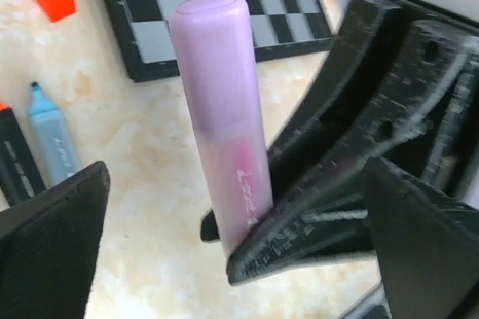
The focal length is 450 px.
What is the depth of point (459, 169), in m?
0.18
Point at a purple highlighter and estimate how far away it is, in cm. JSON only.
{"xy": [209, 21], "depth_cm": 12.3}
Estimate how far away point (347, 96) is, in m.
0.18
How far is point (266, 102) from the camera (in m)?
0.48
